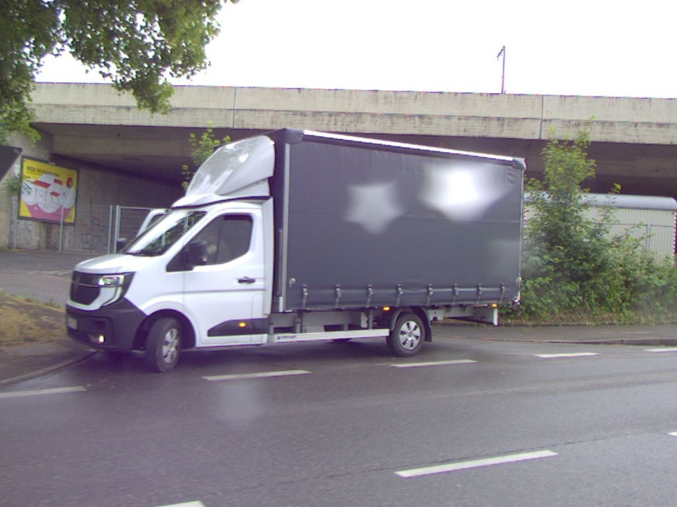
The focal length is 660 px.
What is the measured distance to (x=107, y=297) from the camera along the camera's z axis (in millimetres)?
8043

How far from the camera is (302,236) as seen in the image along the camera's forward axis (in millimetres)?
9426

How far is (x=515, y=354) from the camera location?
10.9m

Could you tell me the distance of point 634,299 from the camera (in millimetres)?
17253

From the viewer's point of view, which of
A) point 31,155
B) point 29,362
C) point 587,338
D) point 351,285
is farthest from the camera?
point 31,155

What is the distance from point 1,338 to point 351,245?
5.29 meters

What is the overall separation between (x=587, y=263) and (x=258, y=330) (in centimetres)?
1068

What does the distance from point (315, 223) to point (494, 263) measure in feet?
12.3

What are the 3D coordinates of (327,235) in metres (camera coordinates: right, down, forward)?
(-0.19, -0.26, 9.66)

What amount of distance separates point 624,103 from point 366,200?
70.1 ft

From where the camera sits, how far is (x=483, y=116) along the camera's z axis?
2781 centimetres

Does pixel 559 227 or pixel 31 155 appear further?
pixel 31 155

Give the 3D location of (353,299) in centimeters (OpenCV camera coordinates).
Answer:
(21, 66, 1010)

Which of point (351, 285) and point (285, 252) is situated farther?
point (351, 285)

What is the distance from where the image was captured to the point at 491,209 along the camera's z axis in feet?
38.5

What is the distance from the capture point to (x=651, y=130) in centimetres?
2786

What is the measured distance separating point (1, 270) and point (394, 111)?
1644cm

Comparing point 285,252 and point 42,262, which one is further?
point 42,262

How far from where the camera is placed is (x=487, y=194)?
11.7m

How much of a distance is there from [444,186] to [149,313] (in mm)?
5205

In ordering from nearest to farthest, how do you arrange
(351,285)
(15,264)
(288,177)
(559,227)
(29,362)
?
(29,362)
(288,177)
(351,285)
(559,227)
(15,264)

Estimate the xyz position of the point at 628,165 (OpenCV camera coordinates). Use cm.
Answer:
(1233, -364, 3042)

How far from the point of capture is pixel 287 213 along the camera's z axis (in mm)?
9203
